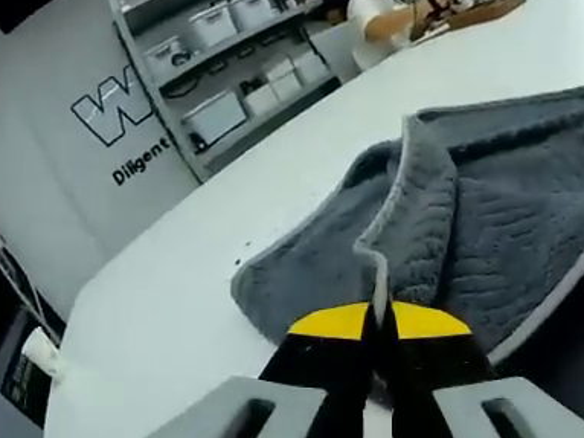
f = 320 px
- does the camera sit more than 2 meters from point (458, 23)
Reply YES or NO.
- NO
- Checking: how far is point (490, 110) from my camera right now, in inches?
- roughly 12.5 inches
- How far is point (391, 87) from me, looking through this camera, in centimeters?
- roughly 72.2 centimeters
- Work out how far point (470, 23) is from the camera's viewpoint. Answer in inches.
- roughly 36.6 inches
